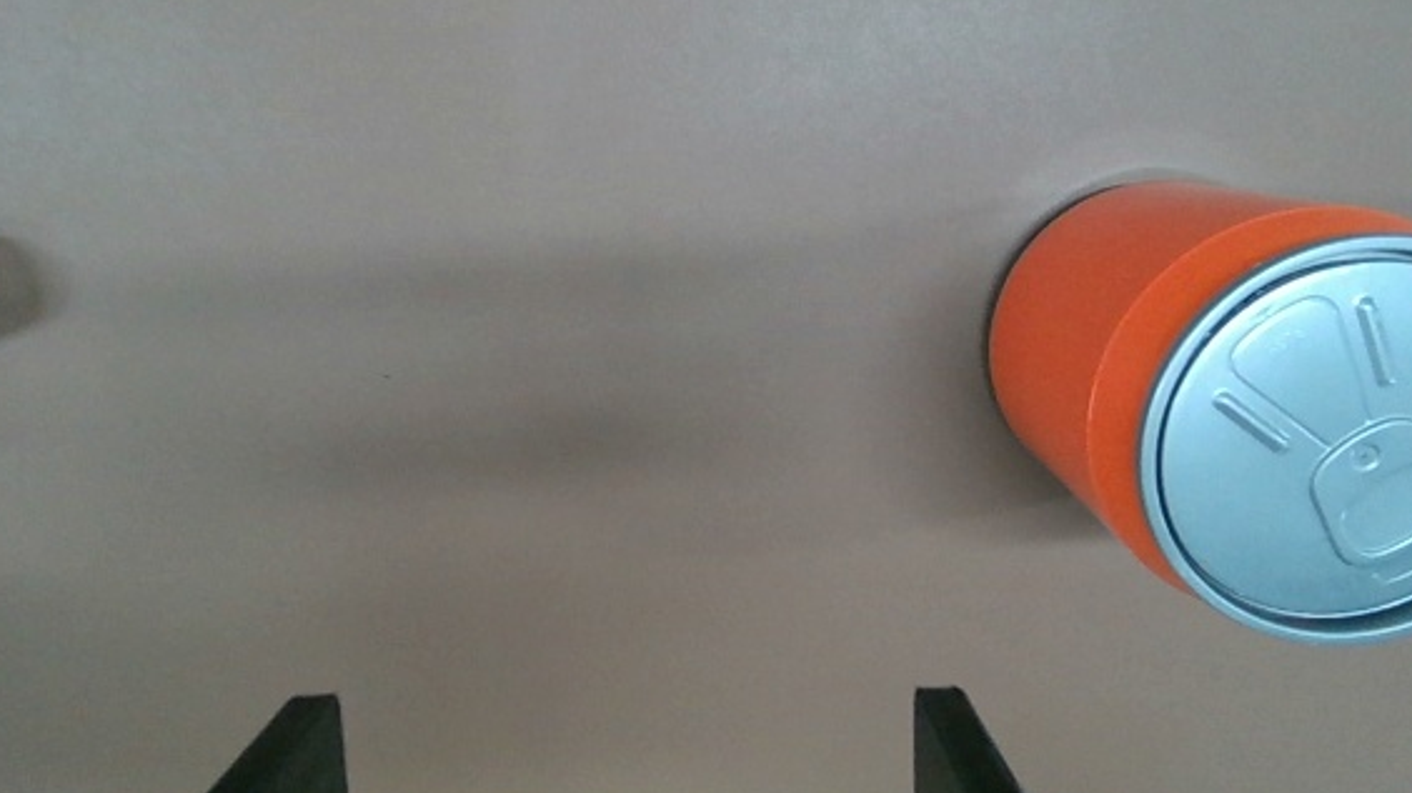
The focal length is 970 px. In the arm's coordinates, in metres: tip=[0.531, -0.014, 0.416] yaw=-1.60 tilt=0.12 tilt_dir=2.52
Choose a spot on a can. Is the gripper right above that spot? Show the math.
Can: at (1243, 371)
Going straight down, the gripper lands at: (716, 300)
Gap right in the picture ≈ 0.207 m
Gap up in the picture ≈ 0.005 m, after correcting for the viewing angle (in raw pixels, the point is below the landing spot)
Picture right, in the arm's axes = (cos(yaw), sin(yaw)) = (cos(-1.60), sin(-1.60)) = (-0.029, -1.000)
Picture up, in the arm's axes = (-sin(yaw), cos(yaw)) = (1.000, -0.029)
Move = gap right × picture right + gap up × picture up = 0.207 × (-0.029, -1.000) + 0.005 × (1.000, -0.029) = (-0.001, -0.207) m
New position = tip + move = (0.531, -0.014) + (-0.001, -0.207) = (0.530, -0.221) m
Length of the move = √((-0.001)² + (-0.207)²) = 0.207 m
Lined up (within 0.02 m)? 0.207 ≥ 0.02, so no
